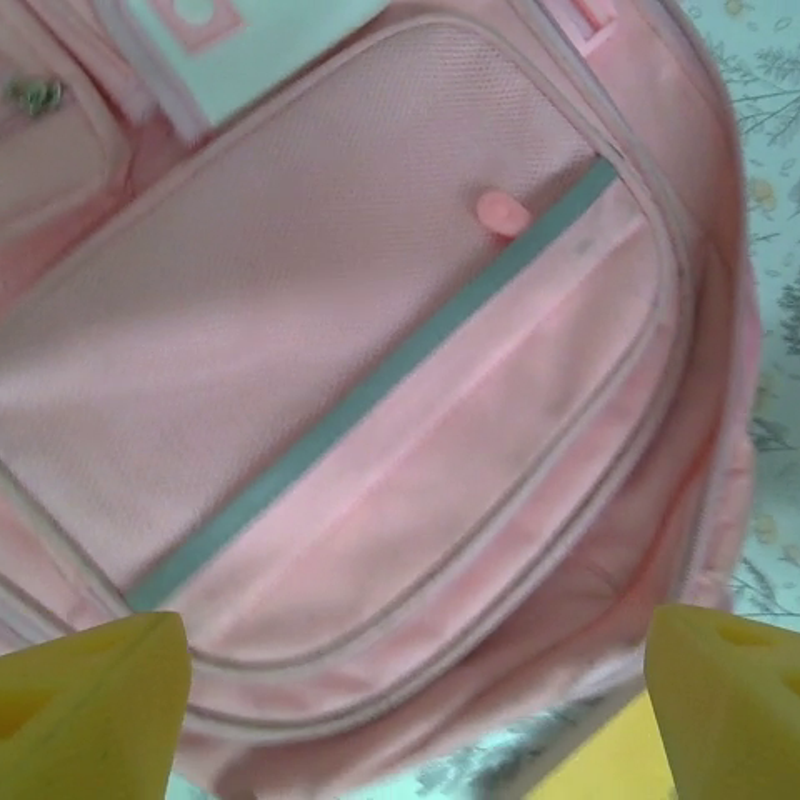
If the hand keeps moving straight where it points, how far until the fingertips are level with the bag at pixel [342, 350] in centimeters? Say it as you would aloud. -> eleven centimetres
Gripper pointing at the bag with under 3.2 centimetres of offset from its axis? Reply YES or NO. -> YES
